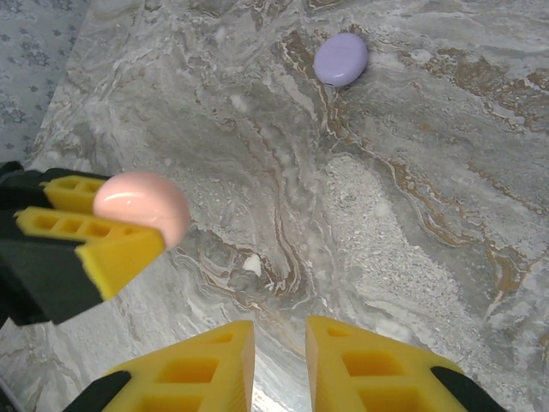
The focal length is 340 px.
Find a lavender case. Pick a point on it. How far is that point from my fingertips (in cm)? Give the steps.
Where the fingertips would meet: pixel (279, 333), depth ≈ 9.3 cm
Lavender case: pixel (341, 58), depth ≈ 29.8 cm
Forward = object depth − fingertip depth = 29.8 − 9.3 = 20.5 cm
Right of the fingertips ≈ 5.8 cm
Down from the fingertips ≈ -16.7 cm
Distance = √(forward² + right² + down²) = √(20.5² + 5.8² + (-16.7)²) = 27.1 cm
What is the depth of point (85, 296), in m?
0.16
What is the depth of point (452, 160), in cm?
25.2
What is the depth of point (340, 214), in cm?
28.6
